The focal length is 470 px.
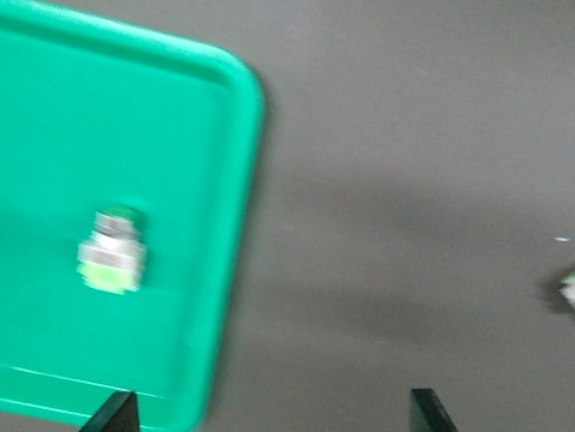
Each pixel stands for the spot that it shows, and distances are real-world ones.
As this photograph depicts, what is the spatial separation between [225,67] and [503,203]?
231 millimetres

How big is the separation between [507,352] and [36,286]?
41.1 centimetres

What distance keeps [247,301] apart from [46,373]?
0.658 ft

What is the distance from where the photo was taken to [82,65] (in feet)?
1.122

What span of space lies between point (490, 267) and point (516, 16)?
18.7 centimetres

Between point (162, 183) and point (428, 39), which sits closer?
point (428, 39)

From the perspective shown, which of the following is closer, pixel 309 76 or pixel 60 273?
pixel 309 76

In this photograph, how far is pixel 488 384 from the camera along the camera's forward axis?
407 mm

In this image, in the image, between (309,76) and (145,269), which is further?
(145,269)

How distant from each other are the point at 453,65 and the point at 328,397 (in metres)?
0.298

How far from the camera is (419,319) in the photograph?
390mm

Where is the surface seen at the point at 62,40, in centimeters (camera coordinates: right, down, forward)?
(-15.5, -12.1, 33.3)

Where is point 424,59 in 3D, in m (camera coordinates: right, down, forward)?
(0.097, -0.110, 0.330)

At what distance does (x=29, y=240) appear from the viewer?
15.06 inches

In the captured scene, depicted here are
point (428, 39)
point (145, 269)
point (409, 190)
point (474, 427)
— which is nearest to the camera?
point (428, 39)

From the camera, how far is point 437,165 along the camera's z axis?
0.351 meters

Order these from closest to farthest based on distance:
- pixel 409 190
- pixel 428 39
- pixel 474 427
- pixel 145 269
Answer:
1. pixel 428 39
2. pixel 409 190
3. pixel 145 269
4. pixel 474 427

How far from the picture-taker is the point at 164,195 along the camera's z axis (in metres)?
0.367

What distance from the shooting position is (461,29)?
0.324 meters

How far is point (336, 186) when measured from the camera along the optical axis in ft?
1.181

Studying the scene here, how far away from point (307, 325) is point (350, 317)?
3.8cm

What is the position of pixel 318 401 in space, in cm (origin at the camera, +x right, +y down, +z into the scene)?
(2.8, 17.2, 41.9)

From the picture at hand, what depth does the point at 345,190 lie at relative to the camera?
0.360 metres
